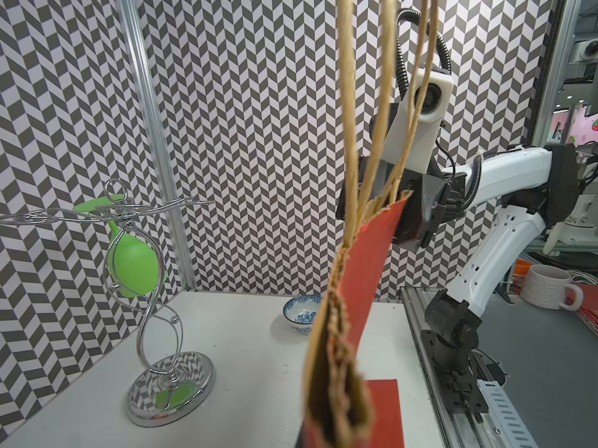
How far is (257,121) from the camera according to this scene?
2.305 feet

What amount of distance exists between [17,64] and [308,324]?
65.7 centimetres

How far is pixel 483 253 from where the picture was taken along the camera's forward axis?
430mm

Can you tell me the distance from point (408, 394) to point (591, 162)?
0.511m

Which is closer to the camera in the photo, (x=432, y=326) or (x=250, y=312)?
(x=432, y=326)

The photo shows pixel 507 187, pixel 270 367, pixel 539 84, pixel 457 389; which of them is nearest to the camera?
pixel 507 187

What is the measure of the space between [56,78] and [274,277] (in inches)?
24.97

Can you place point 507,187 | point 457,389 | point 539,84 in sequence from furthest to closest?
point 539,84 > point 457,389 > point 507,187

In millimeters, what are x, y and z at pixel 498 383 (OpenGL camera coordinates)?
(375, -281, -427)

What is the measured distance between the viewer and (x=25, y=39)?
0.472 m

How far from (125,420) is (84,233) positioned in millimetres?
347

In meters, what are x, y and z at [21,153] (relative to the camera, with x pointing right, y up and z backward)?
(-0.451, 0.106, -0.457)

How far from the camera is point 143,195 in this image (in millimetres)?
710

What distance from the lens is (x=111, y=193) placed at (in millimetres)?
619

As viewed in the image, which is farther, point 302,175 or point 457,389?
point 302,175

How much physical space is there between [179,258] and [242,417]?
1.766 feet

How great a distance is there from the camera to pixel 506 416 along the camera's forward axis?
0.371 m

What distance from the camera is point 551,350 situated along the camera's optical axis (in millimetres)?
487

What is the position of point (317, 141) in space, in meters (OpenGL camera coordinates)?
(0.056, 0.206, -0.689)

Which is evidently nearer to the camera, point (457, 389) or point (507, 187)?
point (507, 187)

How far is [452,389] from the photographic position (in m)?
0.420

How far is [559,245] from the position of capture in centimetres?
95.0

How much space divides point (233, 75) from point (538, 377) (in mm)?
921
